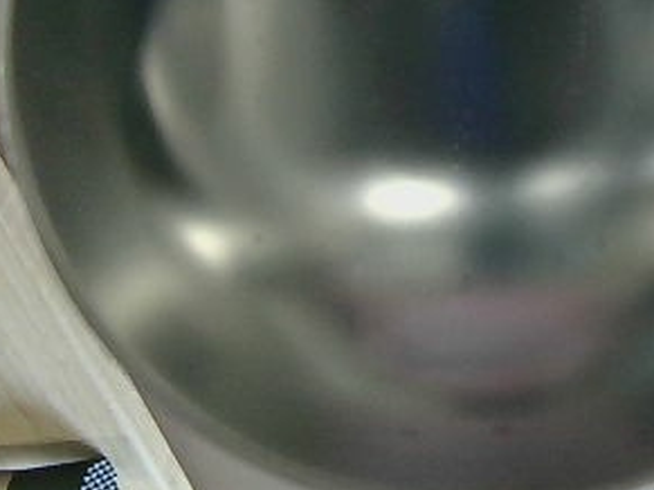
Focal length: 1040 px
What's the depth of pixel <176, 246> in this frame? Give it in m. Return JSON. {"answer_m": 0.138}
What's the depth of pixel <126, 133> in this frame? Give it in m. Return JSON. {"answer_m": 0.139}
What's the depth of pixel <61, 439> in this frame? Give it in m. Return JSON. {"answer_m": 0.416}
